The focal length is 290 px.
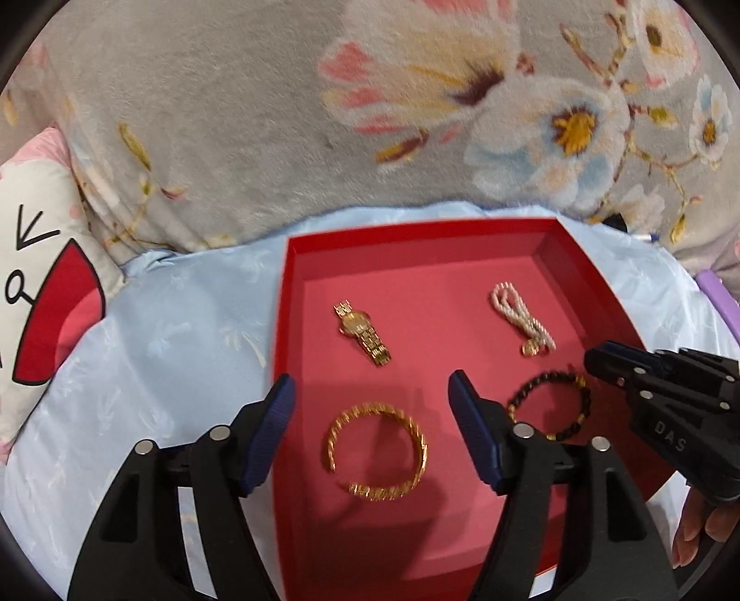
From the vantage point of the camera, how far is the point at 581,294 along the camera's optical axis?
0.20 m

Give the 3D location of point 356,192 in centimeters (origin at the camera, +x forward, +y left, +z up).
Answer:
(29.3, 1.5, 11.7)

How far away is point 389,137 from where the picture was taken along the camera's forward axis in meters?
0.24

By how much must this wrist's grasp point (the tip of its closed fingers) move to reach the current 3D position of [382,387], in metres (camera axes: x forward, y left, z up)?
(0.050, -0.008, -0.023)

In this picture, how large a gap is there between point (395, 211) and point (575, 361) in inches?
9.34

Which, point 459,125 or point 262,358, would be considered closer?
point 262,358

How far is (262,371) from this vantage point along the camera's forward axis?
19.0 cm

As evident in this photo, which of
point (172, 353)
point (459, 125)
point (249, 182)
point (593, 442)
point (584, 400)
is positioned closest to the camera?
point (593, 442)

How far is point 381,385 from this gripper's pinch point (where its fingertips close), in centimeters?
5.6

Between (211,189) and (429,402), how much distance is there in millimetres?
299

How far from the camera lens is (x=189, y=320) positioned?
0.727 ft

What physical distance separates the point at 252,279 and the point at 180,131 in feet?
0.58

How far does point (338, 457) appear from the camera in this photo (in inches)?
5.89

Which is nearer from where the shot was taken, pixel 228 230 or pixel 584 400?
pixel 584 400

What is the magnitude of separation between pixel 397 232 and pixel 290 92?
161mm

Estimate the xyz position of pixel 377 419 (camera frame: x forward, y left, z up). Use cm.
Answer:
(16.6, -0.5, -7.4)

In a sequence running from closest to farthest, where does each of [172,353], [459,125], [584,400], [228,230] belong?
[584,400]
[172,353]
[459,125]
[228,230]

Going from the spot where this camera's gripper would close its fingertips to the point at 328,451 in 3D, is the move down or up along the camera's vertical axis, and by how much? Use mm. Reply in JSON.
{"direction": "down", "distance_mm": 56}

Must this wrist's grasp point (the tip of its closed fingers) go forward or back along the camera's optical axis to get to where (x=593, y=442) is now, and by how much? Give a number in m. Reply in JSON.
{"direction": "back", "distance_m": 0.070}

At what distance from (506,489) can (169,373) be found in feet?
0.78

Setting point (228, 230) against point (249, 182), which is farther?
point (228, 230)

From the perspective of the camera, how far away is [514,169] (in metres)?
0.26

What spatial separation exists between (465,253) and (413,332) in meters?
0.09

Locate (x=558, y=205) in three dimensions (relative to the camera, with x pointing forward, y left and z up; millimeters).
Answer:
(297, -245, 123)

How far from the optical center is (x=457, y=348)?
196mm

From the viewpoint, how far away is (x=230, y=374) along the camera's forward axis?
18.9 cm

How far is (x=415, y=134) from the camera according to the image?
0.781 ft
